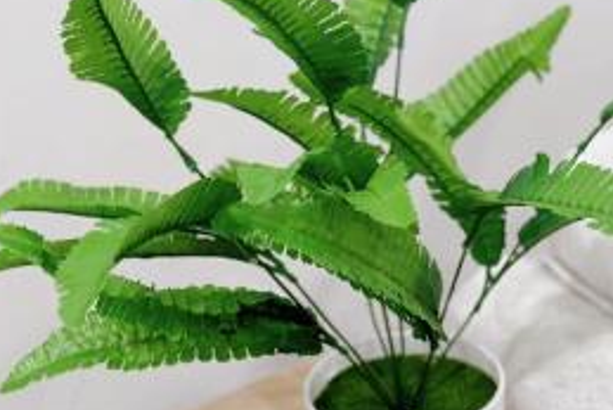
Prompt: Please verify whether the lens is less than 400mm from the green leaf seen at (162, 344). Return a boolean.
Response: false

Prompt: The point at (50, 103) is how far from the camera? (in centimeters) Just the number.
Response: 107.5

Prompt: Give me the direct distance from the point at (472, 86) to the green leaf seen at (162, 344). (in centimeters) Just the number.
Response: 20.0

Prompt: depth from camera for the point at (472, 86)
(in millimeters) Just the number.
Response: 992

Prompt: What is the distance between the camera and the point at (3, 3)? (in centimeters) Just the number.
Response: 104.2

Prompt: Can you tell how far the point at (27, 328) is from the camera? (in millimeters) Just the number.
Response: 1123

